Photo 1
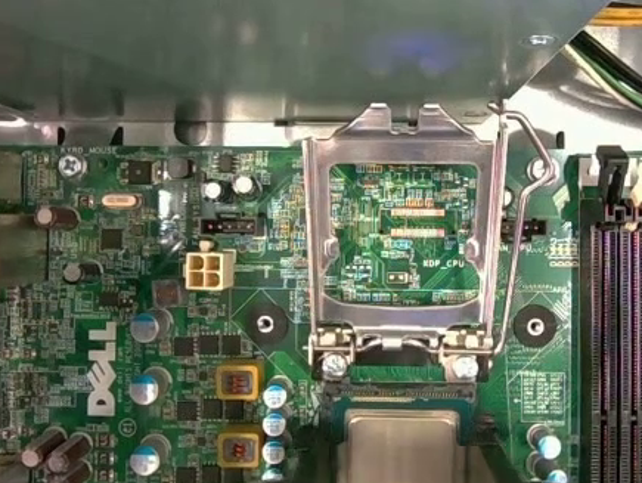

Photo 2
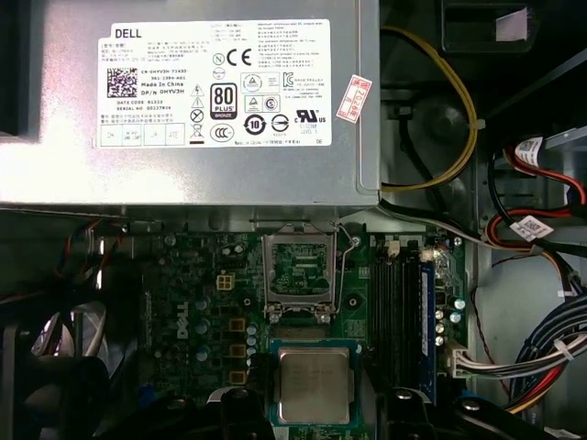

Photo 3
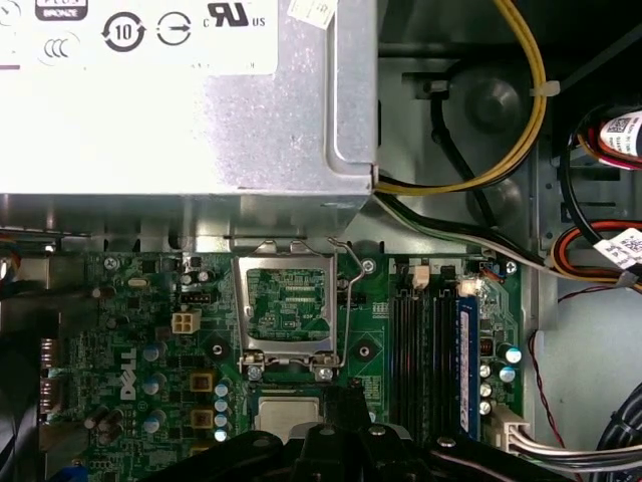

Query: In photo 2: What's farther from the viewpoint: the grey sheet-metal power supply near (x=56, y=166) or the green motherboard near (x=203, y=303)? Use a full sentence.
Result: Measured from the camera, the farther of the grey sheet-metal power supply near (x=56, y=166) and the green motherboard near (x=203, y=303) is the green motherboard.
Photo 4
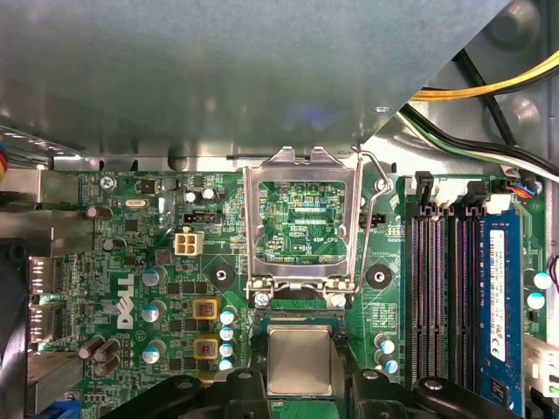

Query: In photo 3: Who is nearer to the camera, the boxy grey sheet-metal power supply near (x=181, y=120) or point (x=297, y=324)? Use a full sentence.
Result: Comparing the boxy grey sheet-metal power supply near (x=181, y=120) and point (x=297, y=324), the smaller distance from the camera belongs to the boxy grey sheet-metal power supply near (x=181, y=120).
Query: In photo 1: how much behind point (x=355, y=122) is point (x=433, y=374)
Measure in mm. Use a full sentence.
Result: Point (x=433, y=374) is farther from the camera than point (x=355, y=122) by 25 mm.
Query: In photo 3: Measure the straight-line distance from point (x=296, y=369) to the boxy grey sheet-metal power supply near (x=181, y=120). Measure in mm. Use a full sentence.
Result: The real-world distance between point (x=296, y=369) and the boxy grey sheet-metal power supply near (x=181, y=120) is approximately 163 mm.
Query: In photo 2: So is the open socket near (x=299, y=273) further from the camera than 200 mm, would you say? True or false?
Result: True.
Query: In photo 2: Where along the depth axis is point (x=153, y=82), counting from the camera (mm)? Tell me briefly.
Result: The distance between the lens and point (x=153, y=82) is 120 mm.
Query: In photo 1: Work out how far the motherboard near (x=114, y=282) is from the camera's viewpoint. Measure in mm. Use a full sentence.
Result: Judging by eye, the motherboard near (x=114, y=282) is 171 mm from the camera.
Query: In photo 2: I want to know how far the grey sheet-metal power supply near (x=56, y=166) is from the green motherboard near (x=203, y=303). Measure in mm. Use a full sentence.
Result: The actual distance between the grey sheet-metal power supply near (x=56, y=166) and the green motherboard near (x=203, y=303) is close to 159 mm.
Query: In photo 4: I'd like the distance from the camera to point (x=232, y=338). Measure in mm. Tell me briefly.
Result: Along the camera's viewing axis, point (x=232, y=338) is 161 mm out.
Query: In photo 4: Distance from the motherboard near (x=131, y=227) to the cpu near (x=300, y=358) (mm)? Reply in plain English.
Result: Straight-line distance, the cpu near (x=300, y=358) to the motherboard near (x=131, y=227): 101 mm.
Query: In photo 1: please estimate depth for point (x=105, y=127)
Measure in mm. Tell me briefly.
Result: The distance from the camera to point (x=105, y=127) is 176 mm.
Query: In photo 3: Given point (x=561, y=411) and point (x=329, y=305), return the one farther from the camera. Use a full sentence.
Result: Comparing point (x=329, y=305) and point (x=561, y=411), the more distant object is point (x=561, y=411).
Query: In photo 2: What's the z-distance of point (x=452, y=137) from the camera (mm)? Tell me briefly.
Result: The distance from the camera to point (x=452, y=137) is 272 mm.
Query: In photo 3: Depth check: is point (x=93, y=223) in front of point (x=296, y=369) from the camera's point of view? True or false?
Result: True.
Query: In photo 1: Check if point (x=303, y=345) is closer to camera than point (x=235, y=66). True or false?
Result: False.
